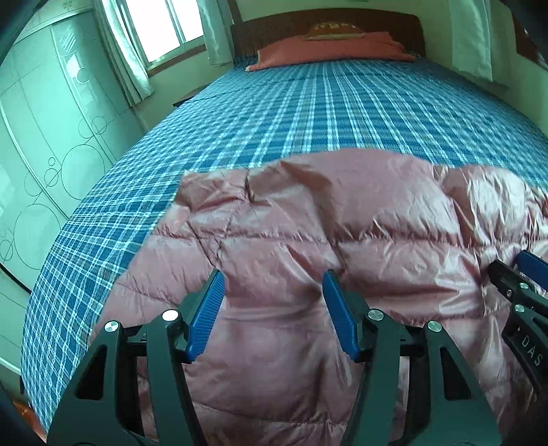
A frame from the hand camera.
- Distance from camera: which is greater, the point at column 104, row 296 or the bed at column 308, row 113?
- the bed at column 308, row 113
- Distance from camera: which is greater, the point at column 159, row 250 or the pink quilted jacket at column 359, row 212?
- the point at column 159, row 250
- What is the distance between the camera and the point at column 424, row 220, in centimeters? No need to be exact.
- 12 centimeters
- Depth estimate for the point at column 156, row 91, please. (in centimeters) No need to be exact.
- 157 centimeters
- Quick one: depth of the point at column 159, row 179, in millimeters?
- 310 millimeters
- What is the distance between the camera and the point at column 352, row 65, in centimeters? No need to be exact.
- 66 centimeters
